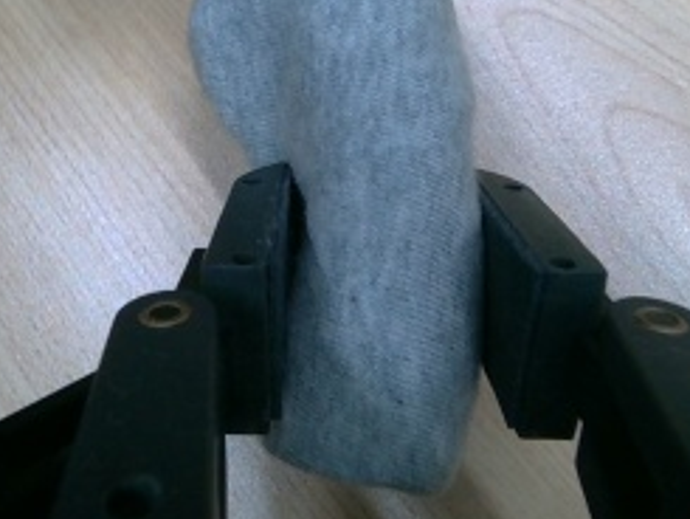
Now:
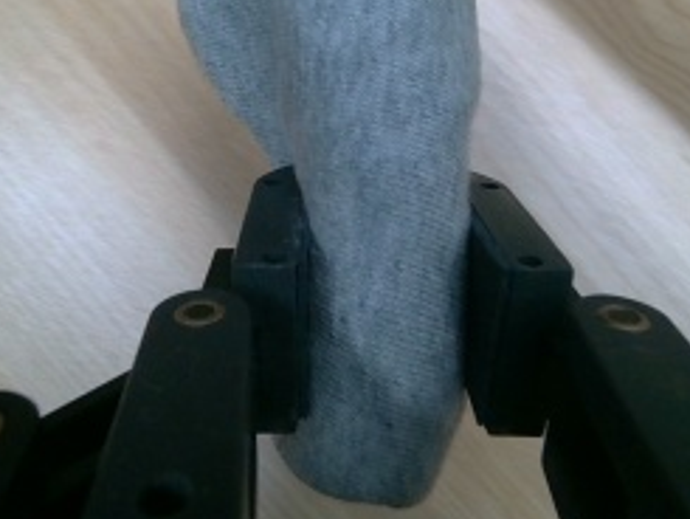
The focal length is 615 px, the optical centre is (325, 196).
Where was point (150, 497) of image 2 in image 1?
on the gripper
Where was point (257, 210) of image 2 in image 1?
on the gripper
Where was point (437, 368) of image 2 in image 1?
moved
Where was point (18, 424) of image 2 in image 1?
on the gripper
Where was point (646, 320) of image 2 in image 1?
on the gripper
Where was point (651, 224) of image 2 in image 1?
out of view
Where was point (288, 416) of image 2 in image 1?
on the gripper
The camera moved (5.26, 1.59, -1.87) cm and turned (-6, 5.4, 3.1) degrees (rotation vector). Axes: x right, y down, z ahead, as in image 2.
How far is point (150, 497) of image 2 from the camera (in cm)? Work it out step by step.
Same point in image 1: it moves with the camera, so can't triangulate
Depth by eye ≈ 4.8 cm
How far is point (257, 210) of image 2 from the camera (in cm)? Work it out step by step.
Same point in image 1: it moves with the camera, so can't triangulate
Depth by eye ≈ 8.7 cm
